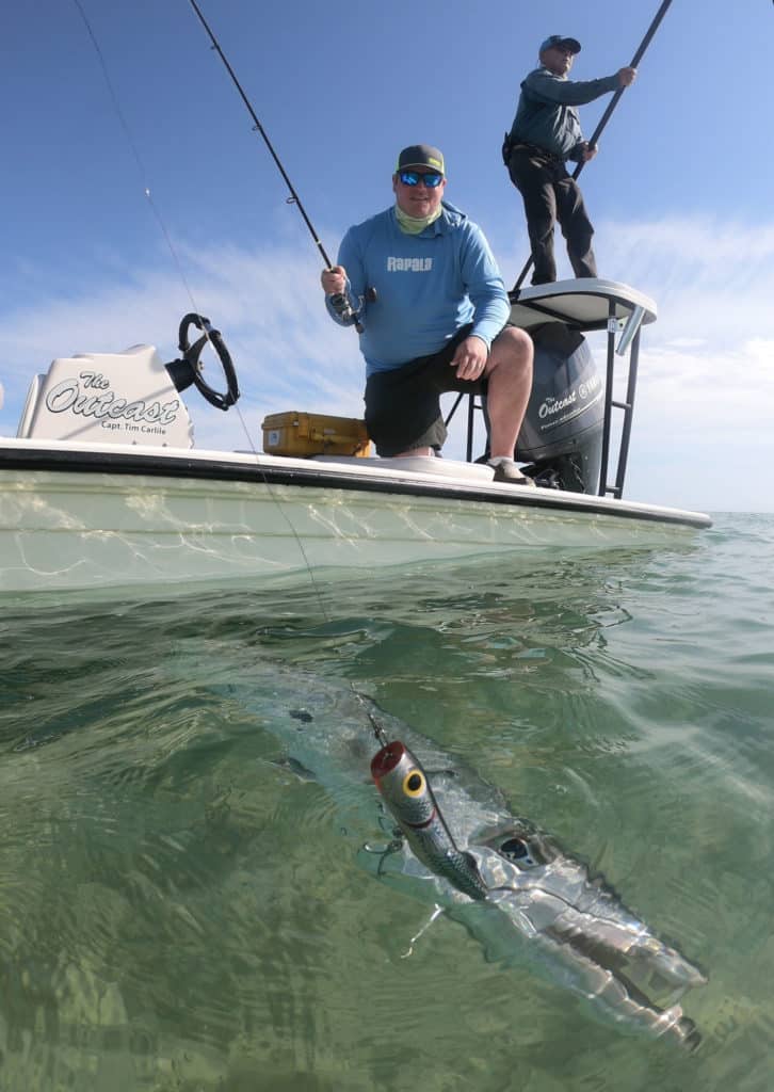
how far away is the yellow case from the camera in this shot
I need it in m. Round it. 3.0
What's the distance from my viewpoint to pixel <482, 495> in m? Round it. 2.8
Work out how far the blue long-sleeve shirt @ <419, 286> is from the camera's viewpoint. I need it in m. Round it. 2.9
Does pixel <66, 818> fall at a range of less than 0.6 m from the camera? nope
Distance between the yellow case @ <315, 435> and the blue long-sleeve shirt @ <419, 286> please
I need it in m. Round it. 0.6
